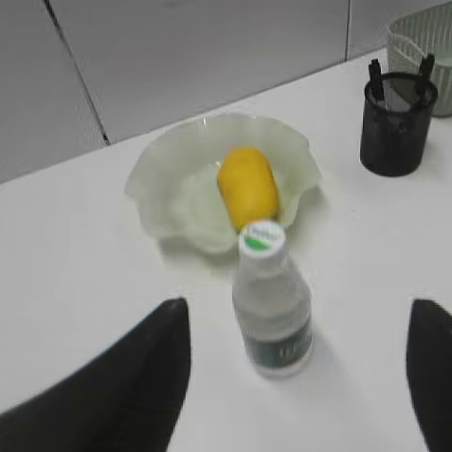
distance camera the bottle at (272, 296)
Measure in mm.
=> about 321 mm
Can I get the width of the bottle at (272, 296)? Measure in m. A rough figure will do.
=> about 0.06 m
